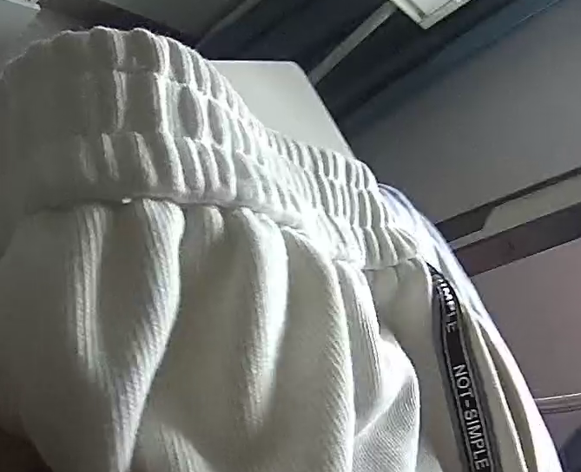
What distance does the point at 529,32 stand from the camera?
1.516m

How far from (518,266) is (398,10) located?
0.681m

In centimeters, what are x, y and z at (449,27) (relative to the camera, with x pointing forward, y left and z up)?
(151.7, -39.9, 51.9)

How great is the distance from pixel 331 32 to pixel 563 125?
24.51 inches

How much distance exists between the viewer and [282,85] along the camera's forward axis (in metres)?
1.099

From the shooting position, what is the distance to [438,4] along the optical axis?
1.407 m

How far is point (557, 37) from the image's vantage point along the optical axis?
4.874ft

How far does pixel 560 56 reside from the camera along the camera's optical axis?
58.55 inches

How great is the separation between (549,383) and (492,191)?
48.6cm

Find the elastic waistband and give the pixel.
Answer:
(155, 136)

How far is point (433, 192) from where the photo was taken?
1637 mm

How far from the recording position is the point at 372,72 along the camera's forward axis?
5.248ft

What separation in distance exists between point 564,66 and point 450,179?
423 mm

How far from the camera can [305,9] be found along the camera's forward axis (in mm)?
1647

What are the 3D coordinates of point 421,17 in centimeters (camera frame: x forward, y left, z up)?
(144.6, -31.4, 51.5)
